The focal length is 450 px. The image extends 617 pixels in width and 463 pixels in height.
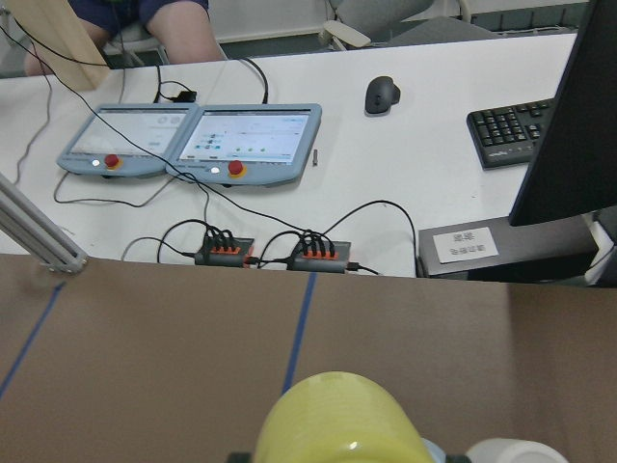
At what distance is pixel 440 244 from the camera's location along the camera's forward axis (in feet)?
2.139

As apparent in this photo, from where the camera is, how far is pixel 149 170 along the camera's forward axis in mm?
946

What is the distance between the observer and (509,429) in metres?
0.463

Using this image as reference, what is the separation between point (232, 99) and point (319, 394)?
1005 millimetres

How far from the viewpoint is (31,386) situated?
1.984ft

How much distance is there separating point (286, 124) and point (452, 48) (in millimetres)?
437

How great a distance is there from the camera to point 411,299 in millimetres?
571

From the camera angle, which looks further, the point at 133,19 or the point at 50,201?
the point at 133,19

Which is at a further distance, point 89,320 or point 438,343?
point 89,320

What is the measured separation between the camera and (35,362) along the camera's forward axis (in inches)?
24.66

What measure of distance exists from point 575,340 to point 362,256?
332 millimetres

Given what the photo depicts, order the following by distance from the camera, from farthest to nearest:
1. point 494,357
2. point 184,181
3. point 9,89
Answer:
point 9,89 > point 184,181 > point 494,357

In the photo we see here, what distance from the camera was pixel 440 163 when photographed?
32.77 inches

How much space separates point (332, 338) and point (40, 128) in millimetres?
1047

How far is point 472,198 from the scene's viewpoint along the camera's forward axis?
770mm

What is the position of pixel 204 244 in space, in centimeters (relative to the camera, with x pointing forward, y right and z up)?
(72.5, -17.0, -2.3)

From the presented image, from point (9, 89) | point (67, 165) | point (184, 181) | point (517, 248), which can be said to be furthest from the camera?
point (9, 89)

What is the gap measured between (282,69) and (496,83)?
50.4cm

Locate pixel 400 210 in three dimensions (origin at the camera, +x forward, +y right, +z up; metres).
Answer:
(0.787, 0.161, 0.034)

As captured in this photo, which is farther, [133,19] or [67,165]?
[133,19]

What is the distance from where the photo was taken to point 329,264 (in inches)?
27.96

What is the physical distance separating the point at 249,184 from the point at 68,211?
415 millimetres

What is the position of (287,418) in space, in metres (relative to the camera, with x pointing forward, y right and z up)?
(0.161, -0.008, -0.068)
